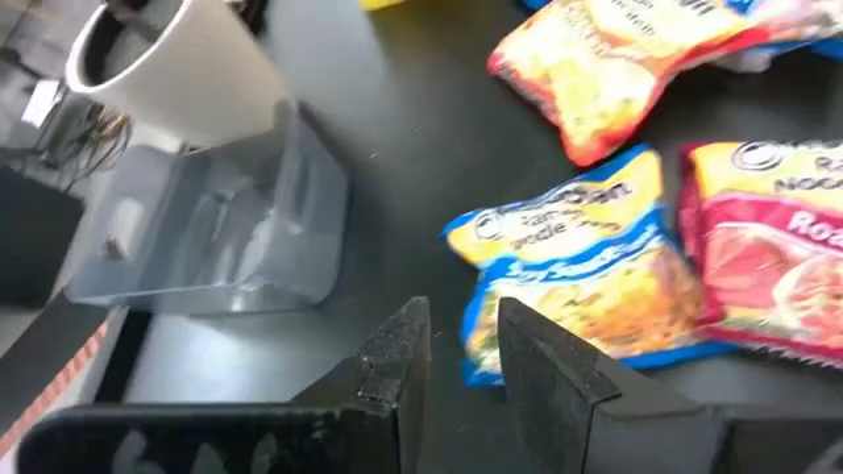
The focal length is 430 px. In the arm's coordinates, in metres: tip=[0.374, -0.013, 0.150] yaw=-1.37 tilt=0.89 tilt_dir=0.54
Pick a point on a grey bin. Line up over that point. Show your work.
Grey bin: pixel (211, 237)
Spot straight below the gripper: (548, 392)
Gap right in the picture ≈ -0.289 m
Gap up in the picture ≈ 0.152 m
Picture right, in the arm's axes = (cos(yaw), sin(yaw)) = (cos(-1.37), sin(-1.37)) = (0.199, -0.980)
Picture up, in the arm's axes = (-sin(yaw), cos(yaw)) = (0.980, 0.199)
Move = gap right × picture right + gap up × picture up = -0.289 × (0.199, -0.980) + 0.152 × (0.980, 0.199) = (0.091, 0.313) m
Target = tip + move = (0.374, -0.013) + (0.091, 0.313) = (0.465, 0.300) m
Distance to move = √(0.091² + 0.313²) = 0.326 m
Lined up before moving (within 0.02 m)? 0.326 ≥ 0.02, so no
